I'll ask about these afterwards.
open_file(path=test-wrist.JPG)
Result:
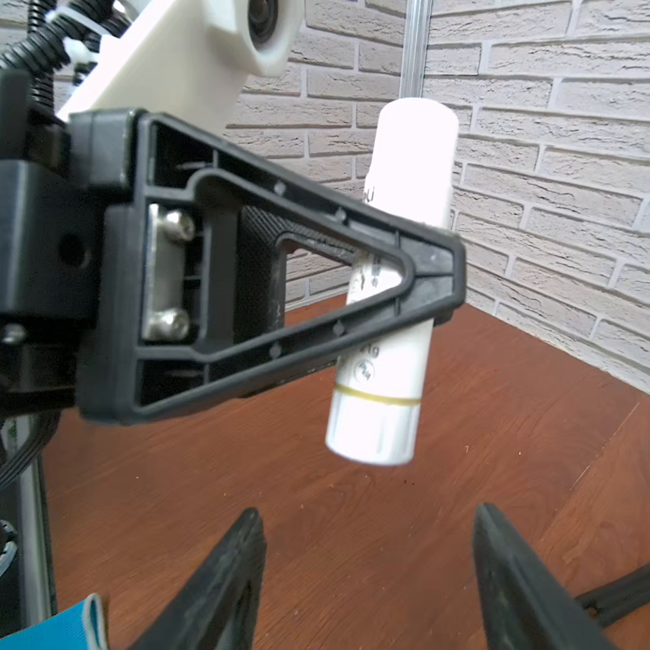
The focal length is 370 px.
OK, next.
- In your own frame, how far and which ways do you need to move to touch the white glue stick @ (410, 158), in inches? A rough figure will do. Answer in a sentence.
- Travel 0 inches to the right, 3 inches up and 2 inches forward.
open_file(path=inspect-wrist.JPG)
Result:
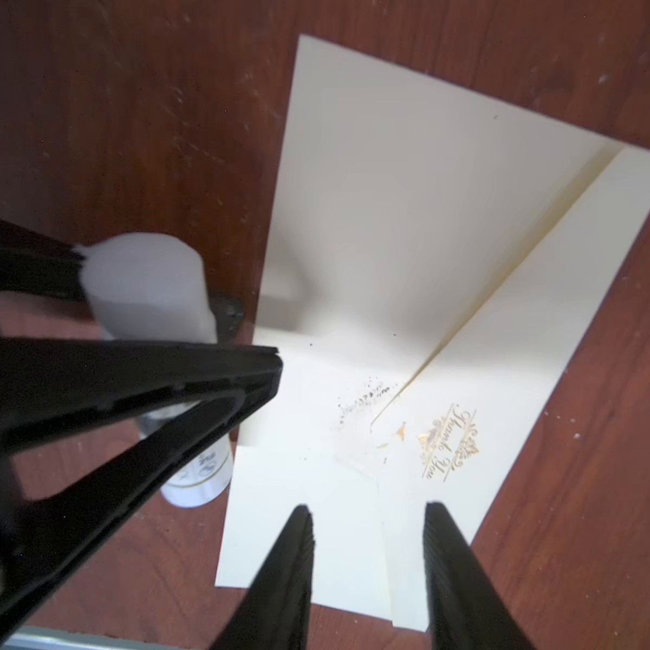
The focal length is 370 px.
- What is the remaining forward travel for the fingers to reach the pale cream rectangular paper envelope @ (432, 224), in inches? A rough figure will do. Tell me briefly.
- 2 inches in the pointing direction.
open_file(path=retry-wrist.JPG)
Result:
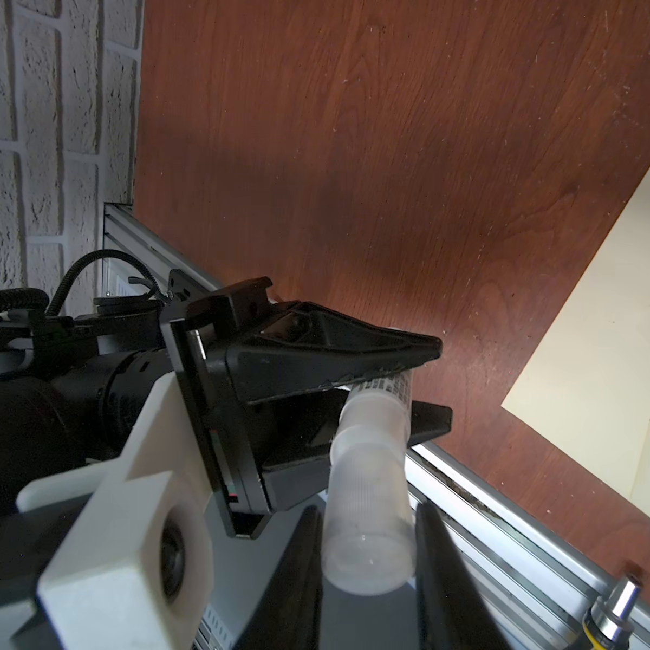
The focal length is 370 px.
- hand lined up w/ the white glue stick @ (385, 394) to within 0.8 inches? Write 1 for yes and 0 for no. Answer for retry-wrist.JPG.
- 1
